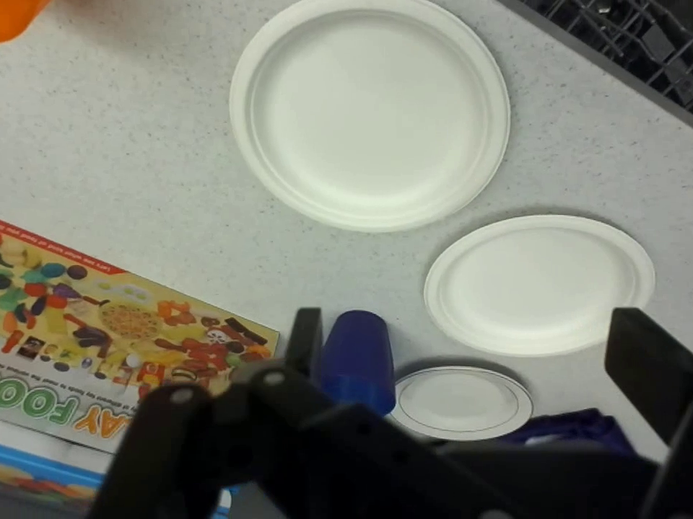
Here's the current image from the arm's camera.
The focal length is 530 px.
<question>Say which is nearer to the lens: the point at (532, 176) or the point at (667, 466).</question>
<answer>It looks like the point at (667, 466) is nearer.</answer>
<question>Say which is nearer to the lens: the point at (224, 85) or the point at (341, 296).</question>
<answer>It looks like the point at (224, 85) is nearer.</answer>
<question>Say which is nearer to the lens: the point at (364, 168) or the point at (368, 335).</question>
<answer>It looks like the point at (364, 168) is nearer.</answer>
